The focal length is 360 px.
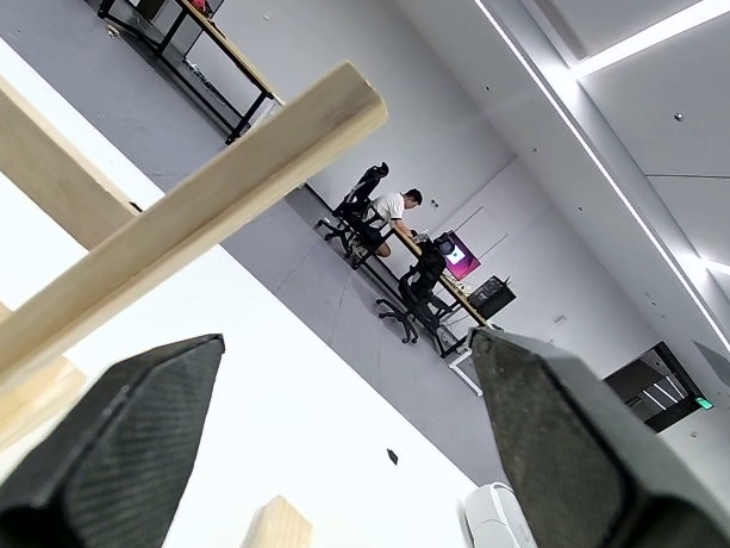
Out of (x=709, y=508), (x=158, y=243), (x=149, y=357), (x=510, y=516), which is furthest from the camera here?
(x=510, y=516)

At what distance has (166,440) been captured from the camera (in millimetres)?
68

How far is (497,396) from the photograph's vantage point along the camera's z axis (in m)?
0.083

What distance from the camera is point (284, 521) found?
8.41 inches

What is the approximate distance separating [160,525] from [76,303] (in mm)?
79

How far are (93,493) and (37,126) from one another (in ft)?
0.466

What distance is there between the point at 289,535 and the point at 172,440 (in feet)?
0.622

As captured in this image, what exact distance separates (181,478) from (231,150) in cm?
8.6

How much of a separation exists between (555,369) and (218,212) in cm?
9.6

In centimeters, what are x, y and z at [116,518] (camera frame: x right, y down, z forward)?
(-3.9, 3.8, 5.2)

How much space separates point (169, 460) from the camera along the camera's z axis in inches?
2.73

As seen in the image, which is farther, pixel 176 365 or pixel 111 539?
pixel 176 365

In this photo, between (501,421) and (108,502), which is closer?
(108,502)

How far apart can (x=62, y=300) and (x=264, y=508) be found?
184mm

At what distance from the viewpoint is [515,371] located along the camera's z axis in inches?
2.93

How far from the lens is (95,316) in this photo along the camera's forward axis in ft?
0.371

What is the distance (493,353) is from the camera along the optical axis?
0.085 metres

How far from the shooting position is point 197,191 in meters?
0.107

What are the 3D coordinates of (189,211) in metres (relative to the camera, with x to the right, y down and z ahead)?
(-0.052, -0.018, 0.107)

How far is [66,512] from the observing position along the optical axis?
0.043 m

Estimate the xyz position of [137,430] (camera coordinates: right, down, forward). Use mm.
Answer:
(-39, 27, 59)

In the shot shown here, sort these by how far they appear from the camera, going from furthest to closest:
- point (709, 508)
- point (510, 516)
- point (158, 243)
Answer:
point (510, 516) → point (158, 243) → point (709, 508)

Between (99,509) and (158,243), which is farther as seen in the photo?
(158,243)
